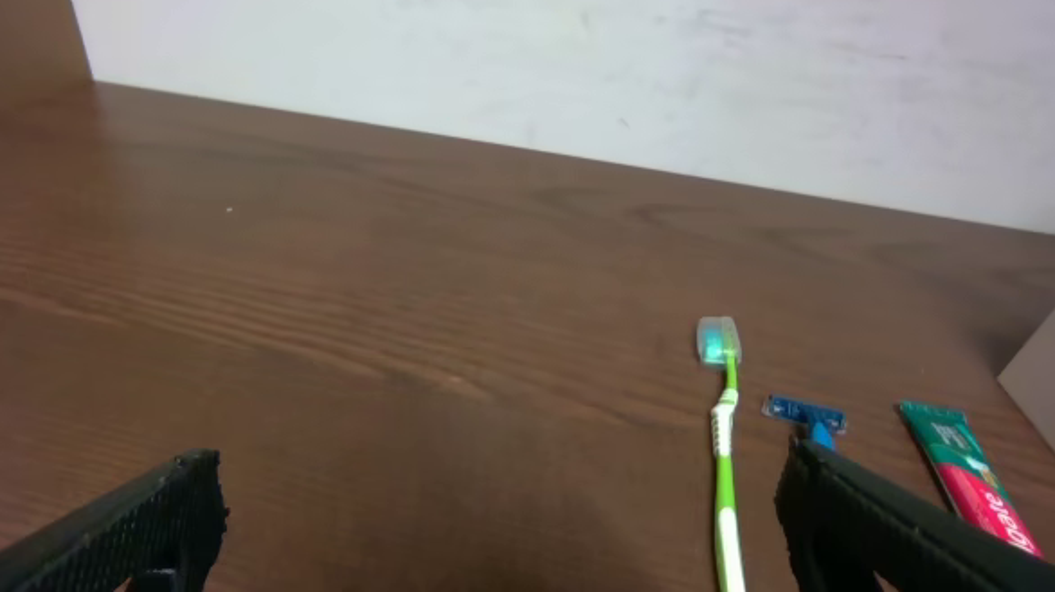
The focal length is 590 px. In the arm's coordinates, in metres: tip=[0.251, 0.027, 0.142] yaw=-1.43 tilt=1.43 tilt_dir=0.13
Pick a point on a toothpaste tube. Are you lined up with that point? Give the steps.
Toothpaste tube: pixel (940, 429)
Where the gripper would land, going straight down: below the picture
Gap right in the picture ≈ 0.267 m
Gap up in the picture ≈ 0.157 m
Picture right, in the arm's axes = (cos(yaw), sin(yaw)) = (cos(-1.43), sin(-1.43)) = (0.140, -0.990)
Picture up, in the arm's axes = (-sin(yaw), cos(yaw)) = (0.990, 0.140)
Move = gap right × picture right + gap up × picture up = 0.267 × (0.140, -0.990) + 0.157 × (0.990, 0.140) = (0.193, -0.242) m
Goal = tip + move = (0.251, 0.027) + (0.193, -0.242) = (0.444, -0.215) m
Length of the move = √(0.193² + (-0.242)²) = 0.310 m
Lined up (within 0.02 m)? 0.310 ≥ 0.02, so no
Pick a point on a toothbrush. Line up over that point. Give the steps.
Toothbrush: pixel (721, 346)
Where the gripper would land, going straight down: below the picture
Gap right in the picture ≈ 0.158 m
Gap up in the picture ≈ 0.210 m
Picture right, in the arm's axes = (cos(yaw), sin(yaw)) = (cos(-1.43), sin(-1.43)) = (0.140, -0.990)
Picture up, in the arm's axes = (-sin(yaw), cos(yaw)) = (0.990, 0.140)
Move = gap right × picture right + gap up × picture up = 0.158 × (0.140, -0.990) + 0.210 × (0.990, 0.140) = (0.230, -0.127) m
Goal = tip + move = (0.251, 0.027) + (0.230, -0.127) = (0.481, -0.100) m
Length of the move = √(0.230² + (-0.127)²) = 0.263 m
Lined up before moving (within 0.02 m)? 0.263 ≥ 0.02, so no
